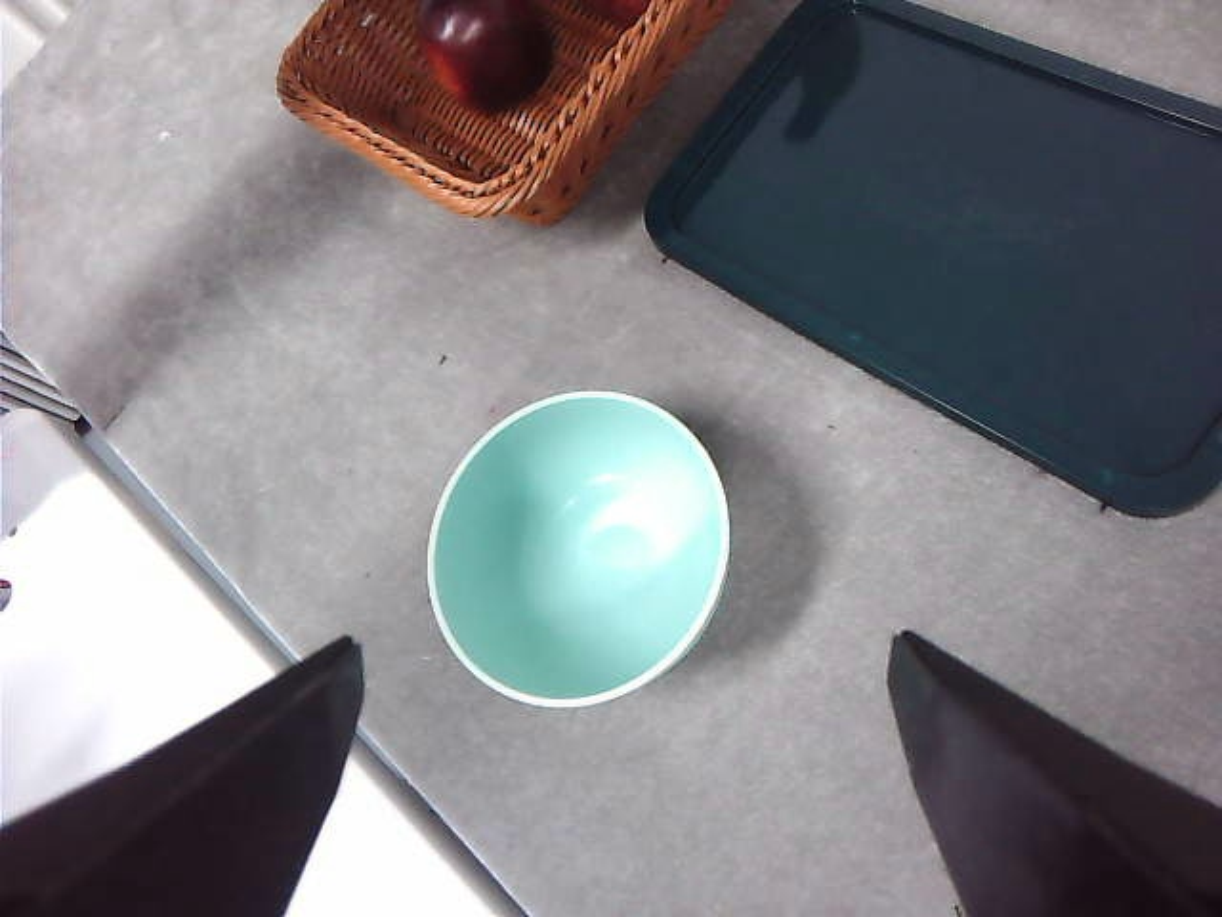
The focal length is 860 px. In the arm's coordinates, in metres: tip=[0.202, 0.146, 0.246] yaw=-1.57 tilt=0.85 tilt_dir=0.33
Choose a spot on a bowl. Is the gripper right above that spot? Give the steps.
Bowl: at (579, 543)
Going straight down, the gripper lands at: (837, 775)
Offset right in the image ≈ -0.100 m
Offset up in the image ≈ 0.095 m
Image right, in the arm's axes = (cos(yaw), sin(yaw)) = (cos(-1.57), sin(-1.57)) = (0.001, -1.000)
Image up, in the arm's axes = (-sin(yaw), cos(yaw)) = (1.000, 0.001)
Move = offset right × image right + offset up × image up = -0.100 × (0.001, -1.000) + 0.095 × (1.000, 0.001) = (0.095, 0.100) m
Target = tip + move = (0.202, 0.146) + (0.095, 0.100) = (0.297, 0.246) m
Length of the move = √(0.095² + 0.100²) = 0.138 m
Lined up (within 0.02 m)? 0.138 ≥ 0.02, so no
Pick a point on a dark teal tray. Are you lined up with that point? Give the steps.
Dark teal tray: at (978, 211)
Going straight down, the gripper lands at: (837, 775)
Offset right in the image ≈ 0.081 m
Offset up in the image ≈ 0.222 m
Image right, in the arm's axes = (cos(yaw), sin(yaw)) = (cos(-1.57), sin(-1.57)) = (0.001, -1.000)
Image up, in the arm's axes = (-sin(yaw), cos(yaw)) = (1.000, 0.001)
Move = offset right × image right + offset up × image up = 0.081 × (0.001, -1.000) + 0.222 × (1.000, 0.001) = (0.222, -0.081) m
Target = tip + move = (0.202, 0.146) + (0.222, -0.081) = (0.424, 0.065) m
Length of the move = √(0.222² + (-0.081)²) = 0.236 m
Lined up (within 0.02 m)? 0.236 ≥ 0.02, so no
